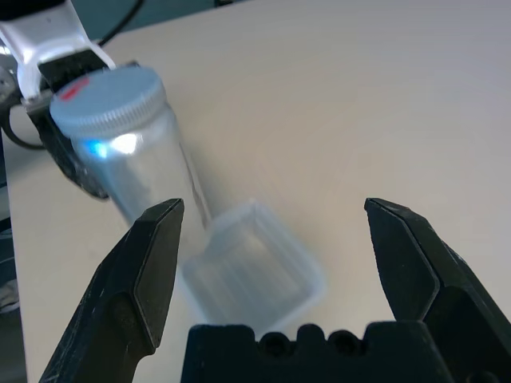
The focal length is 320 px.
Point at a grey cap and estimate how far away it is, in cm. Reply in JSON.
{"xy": [105, 104], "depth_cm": 13.4}
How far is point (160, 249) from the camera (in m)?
0.096
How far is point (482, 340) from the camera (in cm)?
6.8
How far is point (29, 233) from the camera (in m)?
0.336
